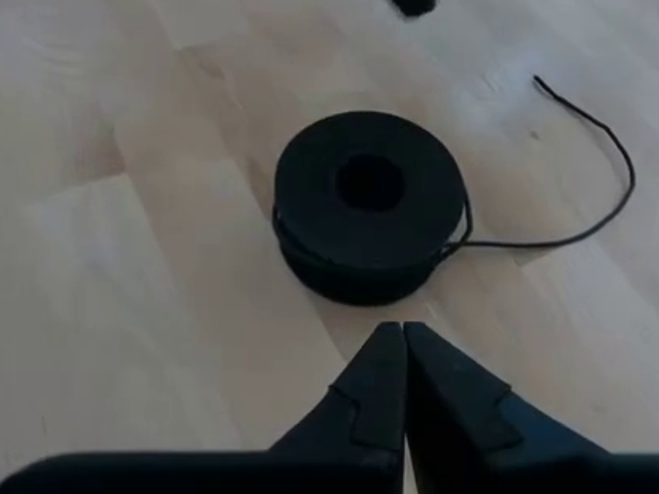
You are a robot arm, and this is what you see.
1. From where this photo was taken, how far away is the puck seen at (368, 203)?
199mm.
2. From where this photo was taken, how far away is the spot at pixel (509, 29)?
305mm.
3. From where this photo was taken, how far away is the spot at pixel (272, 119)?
246mm.
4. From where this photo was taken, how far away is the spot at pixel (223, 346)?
186mm.
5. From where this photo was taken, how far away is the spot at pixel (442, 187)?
190mm.
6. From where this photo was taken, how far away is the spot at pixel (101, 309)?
189mm.
